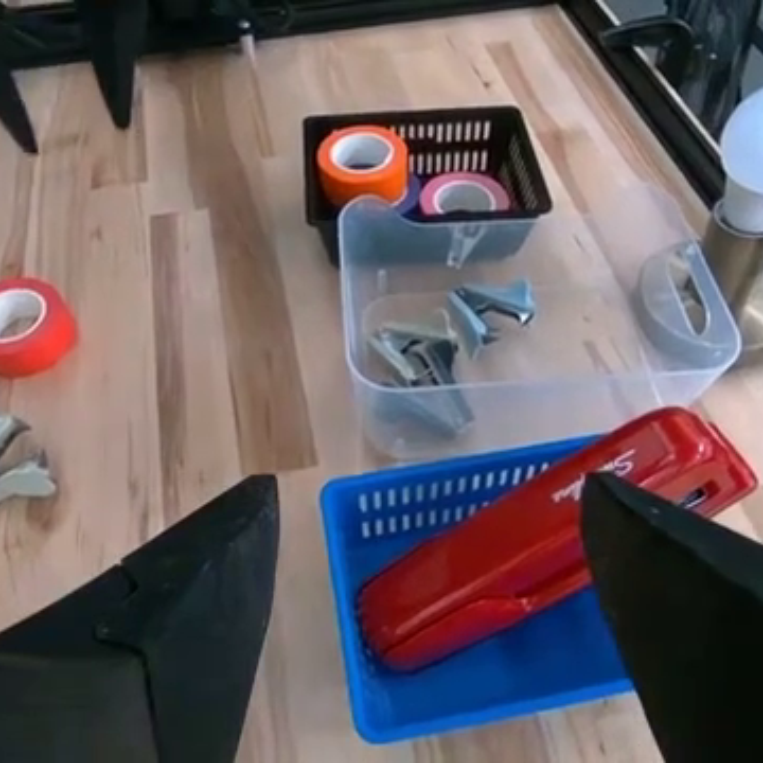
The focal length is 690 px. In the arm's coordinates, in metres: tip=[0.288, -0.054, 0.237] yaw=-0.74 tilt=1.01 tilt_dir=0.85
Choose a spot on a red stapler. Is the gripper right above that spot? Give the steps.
Red stapler: pixel (554, 539)
Going straight down, the gripper lands at: (418, 727)
Offset right in the picture ≈ 0.052 m
Offset up in the picture ≈ 0.060 m
Picture right, in the arm's axes = (cos(yaw), sin(yaw)) = (cos(-0.74), sin(-0.74)) = (0.738, -0.674)
Picture up, in the arm's axes = (-sin(yaw), cos(yaw)) = (0.674, 0.738)
Move = offset right * picture right + offset up * picture up = 0.052 * (0.738, -0.674) + 0.060 * (0.674, 0.738) = (0.079, 0.009) m
Target = tip + move = (0.288, -0.054) + (0.079, 0.009) = (0.367, -0.045) m
Distance to move = sqrt(0.079^2 + 0.009^2) = 0.080 m
Lined up (within 0.02 m)? 0.080 >= 0.02, so no
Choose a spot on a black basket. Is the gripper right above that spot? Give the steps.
Black basket: pixel (424, 162)
Going straight down, the gripper lands at: (418, 727)
Offset right in the picture ≈ 0.017 m
Offset up in the picture ≈ 0.391 m
Picture right, in the arm's axes = (cos(yaw), sin(yaw)) = (cos(-0.74), sin(-0.74)) = (0.738, -0.674)
Picture up, in the arm's axes = (-sin(yaw), cos(yaw)) = (0.674, 0.738)
Move = offset right * picture right + offset up * picture up = 0.017 * (0.738, -0.674) + 0.391 * (0.674, 0.738) = (0.276, 0.277) m
Target = tip + move = (0.288, -0.054) + (0.276, 0.277) = (0.564, 0.223) m
Distance to move = sqrt(0.276^2 + 0.277^2) = 0.391 m
Lined up (within 0.02 m)? 0.391 >= 0.02, so no
